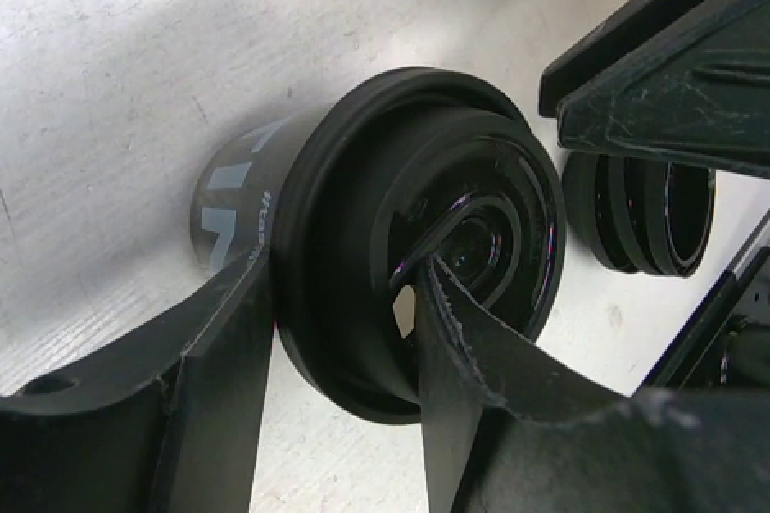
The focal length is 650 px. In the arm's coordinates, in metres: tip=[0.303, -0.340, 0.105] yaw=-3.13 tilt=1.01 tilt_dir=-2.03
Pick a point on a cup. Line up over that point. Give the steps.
Cup: pixel (335, 202)
Going straight down, the gripper lands at: (341, 267)
Error right in the image ≈ -0.009 m
Error up in the image ≈ 0.015 m
Image right, in the arm's axes = (cos(yaw), sin(yaw)) = (cos(-3.13), sin(-3.13)) = (-1.000, -0.012)
Image up, in the arm's axes = (-sin(yaw), cos(yaw)) = (0.012, -1.000)
Move = error right × image right + error up × image up = -0.009 × (-1.000, -0.012) + 0.015 × (0.012, -1.000) = (0.009, -0.015) m
Target = tip + move = (0.303, -0.340) + (0.009, -0.015) = (0.312, -0.355) m
Distance to move = √(0.009² + (-0.015)²) = 0.017 m
Lined up before moving (within 0.02 m)? 0.017 < 0.02, so yes
